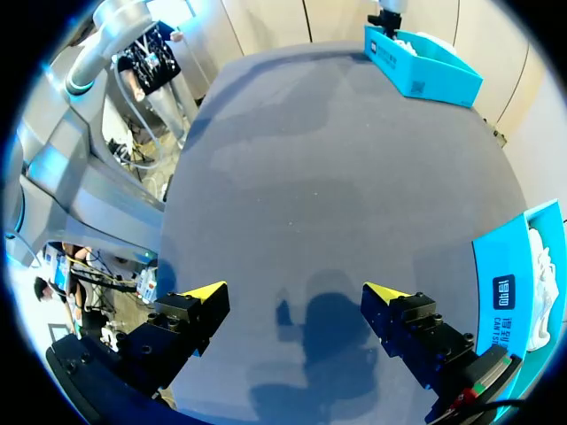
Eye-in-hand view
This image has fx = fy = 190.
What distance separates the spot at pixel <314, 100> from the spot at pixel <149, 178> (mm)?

2122 mm

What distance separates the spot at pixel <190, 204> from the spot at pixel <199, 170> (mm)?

89 mm

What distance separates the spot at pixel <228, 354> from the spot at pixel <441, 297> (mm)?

369 mm

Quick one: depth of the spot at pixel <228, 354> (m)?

0.241 m

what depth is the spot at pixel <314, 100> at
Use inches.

16.0 in

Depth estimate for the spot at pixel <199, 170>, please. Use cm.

38.9 cm

